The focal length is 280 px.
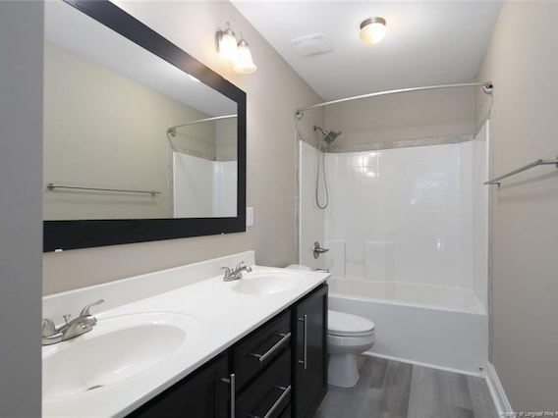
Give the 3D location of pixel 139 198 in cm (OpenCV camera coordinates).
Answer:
(-57, -4, 117)

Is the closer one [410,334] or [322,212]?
[410,334]

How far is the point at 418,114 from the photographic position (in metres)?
2.84

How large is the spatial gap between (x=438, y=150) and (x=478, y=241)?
97 cm

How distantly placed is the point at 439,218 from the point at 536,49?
1.86 meters

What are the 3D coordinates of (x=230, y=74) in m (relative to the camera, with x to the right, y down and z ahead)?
(-0.29, -0.81, 1.69)

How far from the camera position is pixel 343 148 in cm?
319

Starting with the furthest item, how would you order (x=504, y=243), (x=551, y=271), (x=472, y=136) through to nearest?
(x=472, y=136) → (x=504, y=243) → (x=551, y=271)

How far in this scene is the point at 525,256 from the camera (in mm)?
1238

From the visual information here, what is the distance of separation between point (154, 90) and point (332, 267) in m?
2.52

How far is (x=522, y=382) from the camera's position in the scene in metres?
1.27

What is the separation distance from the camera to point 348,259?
3123 mm

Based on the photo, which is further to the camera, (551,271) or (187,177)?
(187,177)

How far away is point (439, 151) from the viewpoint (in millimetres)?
2728

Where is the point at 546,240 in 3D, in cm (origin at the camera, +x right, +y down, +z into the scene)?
(101, 12, 102)

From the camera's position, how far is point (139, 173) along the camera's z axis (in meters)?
1.17

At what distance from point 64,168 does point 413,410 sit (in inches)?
82.5

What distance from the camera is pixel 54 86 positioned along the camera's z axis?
3.03 feet

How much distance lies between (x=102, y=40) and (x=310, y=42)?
1420mm

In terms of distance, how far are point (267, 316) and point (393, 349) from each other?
1675 mm

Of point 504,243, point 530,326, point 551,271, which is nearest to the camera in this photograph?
point 551,271

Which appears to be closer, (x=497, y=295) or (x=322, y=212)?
(x=497, y=295)

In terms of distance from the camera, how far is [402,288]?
2.86 metres
